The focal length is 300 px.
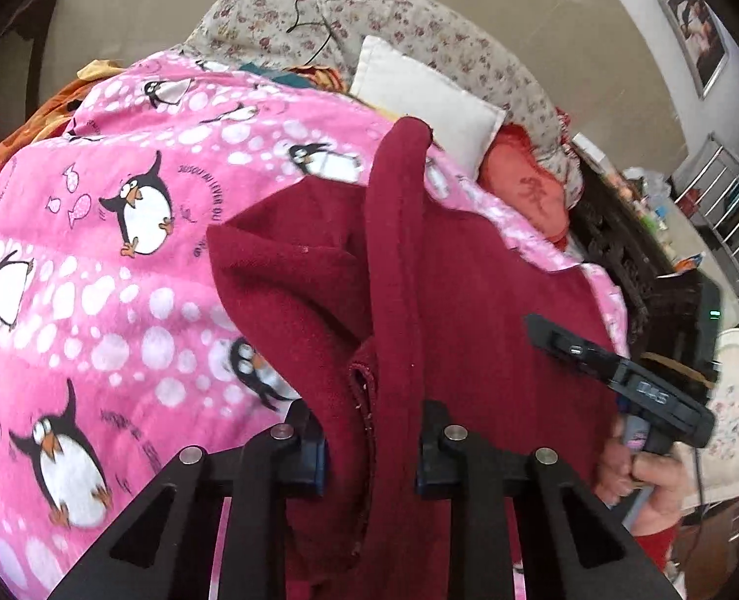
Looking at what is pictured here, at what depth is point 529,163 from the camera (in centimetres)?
75.2

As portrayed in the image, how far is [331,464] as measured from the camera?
76 millimetres

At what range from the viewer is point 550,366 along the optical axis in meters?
0.18

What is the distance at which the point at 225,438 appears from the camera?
0.11 m

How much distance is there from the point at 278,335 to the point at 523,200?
825mm

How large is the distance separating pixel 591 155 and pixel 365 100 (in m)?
1.17

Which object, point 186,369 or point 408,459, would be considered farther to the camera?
point 186,369

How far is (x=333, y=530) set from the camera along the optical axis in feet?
0.26

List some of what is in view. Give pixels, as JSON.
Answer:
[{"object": "pink penguin blanket", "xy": [105, 259]}, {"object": "dark red fleece garment", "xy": [459, 298]}]

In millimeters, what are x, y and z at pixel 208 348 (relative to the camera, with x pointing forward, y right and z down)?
(123, -73, 22)

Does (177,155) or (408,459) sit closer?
(408,459)

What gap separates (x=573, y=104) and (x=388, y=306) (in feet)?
5.02

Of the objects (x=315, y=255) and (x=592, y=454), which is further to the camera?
(x=592, y=454)

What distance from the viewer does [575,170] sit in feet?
2.92

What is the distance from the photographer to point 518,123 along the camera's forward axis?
715 mm

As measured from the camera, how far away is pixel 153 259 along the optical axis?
11.5 centimetres

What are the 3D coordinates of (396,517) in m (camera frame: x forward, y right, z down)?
(0.071, 0.008, 0.062)

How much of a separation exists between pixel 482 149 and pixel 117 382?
815 mm
